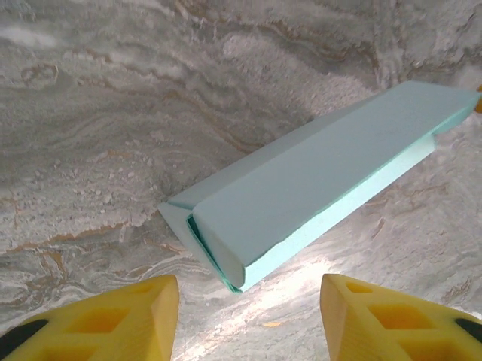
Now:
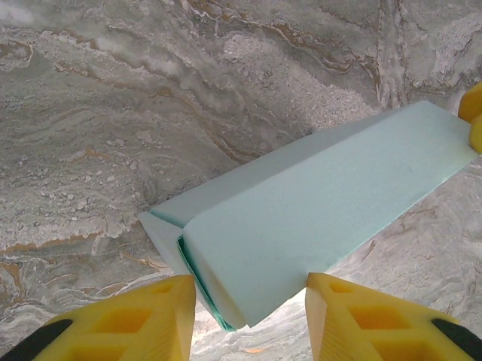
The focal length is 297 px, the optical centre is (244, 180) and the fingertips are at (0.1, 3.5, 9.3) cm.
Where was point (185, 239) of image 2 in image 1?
[195, 218]
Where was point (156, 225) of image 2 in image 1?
[170, 210]
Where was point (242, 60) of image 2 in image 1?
[241, 58]
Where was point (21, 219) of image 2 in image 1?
[59, 213]
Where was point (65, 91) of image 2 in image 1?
[87, 102]
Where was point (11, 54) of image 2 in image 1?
[41, 75]
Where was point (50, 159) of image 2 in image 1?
[78, 161]
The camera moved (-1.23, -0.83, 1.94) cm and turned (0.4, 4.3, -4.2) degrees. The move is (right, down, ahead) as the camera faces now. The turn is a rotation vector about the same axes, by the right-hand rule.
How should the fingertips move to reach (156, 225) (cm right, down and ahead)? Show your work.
Same point in image 1: (170, 210)
Lens distortion: small
With the camera's turn undone = (170, 210) rotated by (-0.4, -4.3, 4.2) degrees = (144, 206)
Shift in y = 206 - 225 = -19 px
Pixels from centre = 206 - 180 = 26 px
Depth = (focal length * move down - pixels from centre * move ahead) / shift = (297 * (-0.83) - 26 * 1.94) / (-19) = (-246.51 - 50.44) / (-19) = -296.95 / (-19) = 15.6 cm
Right of the camera = (x - centre x) * depth / focal length = (156 - 244) * 15.6 / 297 = -4.6 cm
Down from the camera = (y - centre y) * depth / focal length = (225 - 180) * 15.6 / 297 = 2.4 cm
Offset = (right, down, depth) - fingertips = (-4.6, 2.4, 15.6) - (0.1, 3.5, 9.3) = (-4.7, -1.1, 6.3) cm
Is that point where the fingertips would close? no
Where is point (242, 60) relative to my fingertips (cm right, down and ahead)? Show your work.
Same point in image 1: (241, 58)
Lens distortion: small
With the camera's turn undone = (241, 58) rotated by (-0.4, -4.3, 4.2) degrees = (228, 59)
Shift in x = 228 - 242 = -14 px
Pixels from centre = 228 - 244 = -16 px
Depth = (focal length * move right - pixels from centre * move ahead) / shift = (297 * (-1.23) - (-16) * 1.94) / (-14) = (-365.31 - (-31.04)) / (-14) = -334.27 / (-14) = 23.9 cm
Right of the camera ~ -0.1 cm
Down from the camera ~ -9.8 cm
Offset = (right, down, depth) - fingertips = (-0.1, -9.8, 23.9) - (0.1, 3.5, 9.3) = (-0.2, -13.3, 14.6) cm
Is that point where the fingertips would close? no
